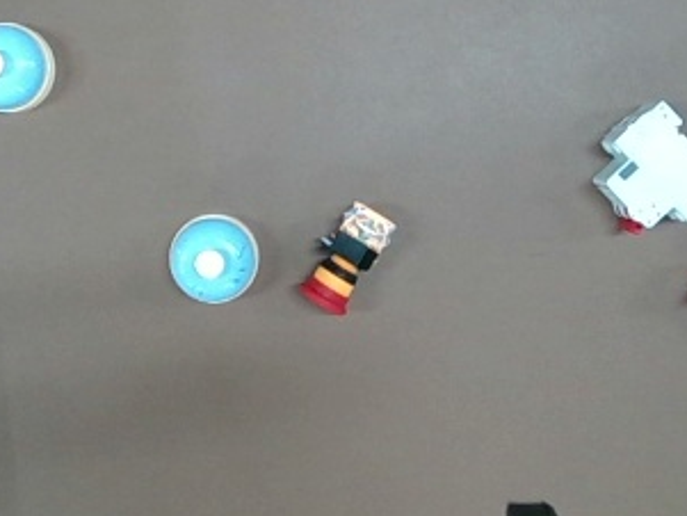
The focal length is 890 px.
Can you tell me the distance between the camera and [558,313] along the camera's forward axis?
651 millimetres

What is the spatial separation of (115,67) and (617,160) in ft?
1.184

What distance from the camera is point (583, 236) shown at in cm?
64.3

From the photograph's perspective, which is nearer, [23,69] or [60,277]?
[23,69]

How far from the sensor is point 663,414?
660 mm

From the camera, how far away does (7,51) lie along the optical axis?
23.25 inches

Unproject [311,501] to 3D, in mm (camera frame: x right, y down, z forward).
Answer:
(-24, 180, 668)

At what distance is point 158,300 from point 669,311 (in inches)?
14.61

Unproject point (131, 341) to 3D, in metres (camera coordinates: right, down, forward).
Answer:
(-0.157, 0.061, 0.652)

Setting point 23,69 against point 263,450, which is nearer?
point 23,69

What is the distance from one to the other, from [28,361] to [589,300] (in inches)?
16.34

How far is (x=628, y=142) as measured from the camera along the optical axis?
0.602 metres

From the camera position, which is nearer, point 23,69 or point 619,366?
point 23,69

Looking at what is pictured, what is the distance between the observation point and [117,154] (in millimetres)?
635

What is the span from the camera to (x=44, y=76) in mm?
607

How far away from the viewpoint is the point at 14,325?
650mm

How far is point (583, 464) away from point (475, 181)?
223 mm

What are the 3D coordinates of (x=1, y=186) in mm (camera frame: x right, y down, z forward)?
(-252, -53, 637)

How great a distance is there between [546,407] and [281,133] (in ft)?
0.910

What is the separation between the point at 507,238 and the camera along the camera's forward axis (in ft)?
2.112
